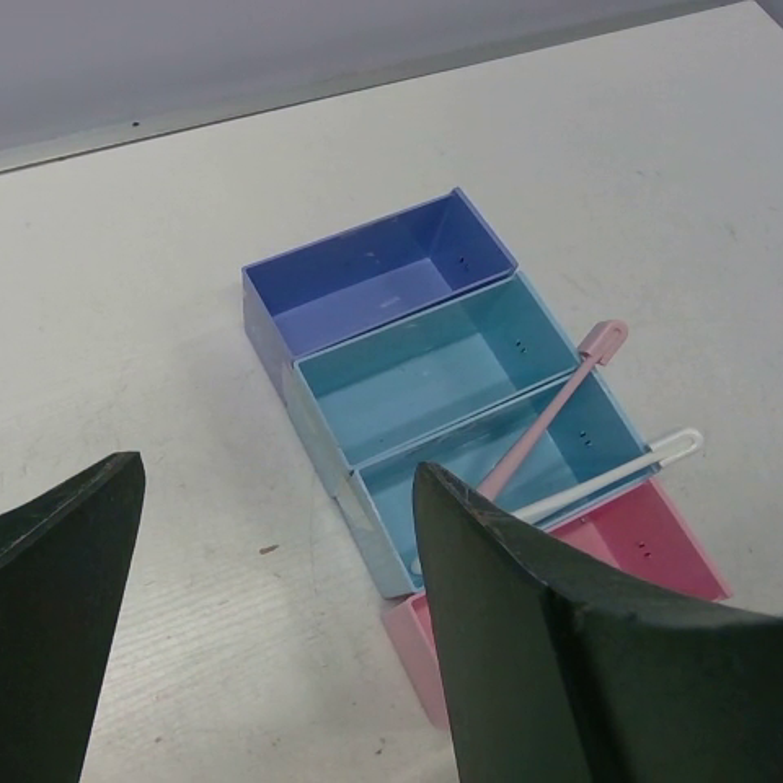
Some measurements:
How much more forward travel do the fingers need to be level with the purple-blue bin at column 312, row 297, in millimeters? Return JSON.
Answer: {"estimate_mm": 278}
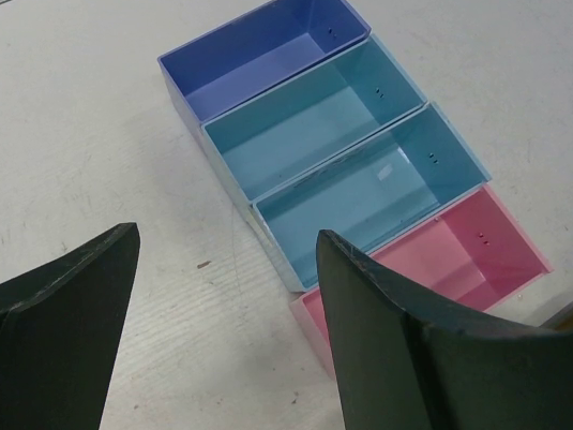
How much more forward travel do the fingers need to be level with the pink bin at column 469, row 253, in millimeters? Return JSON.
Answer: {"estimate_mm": 108}
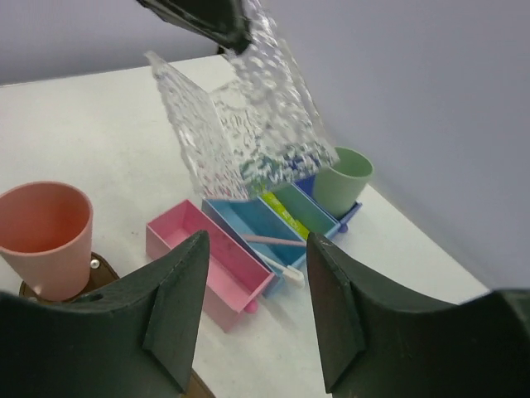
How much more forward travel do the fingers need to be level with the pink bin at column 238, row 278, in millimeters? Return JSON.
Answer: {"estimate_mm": 136}
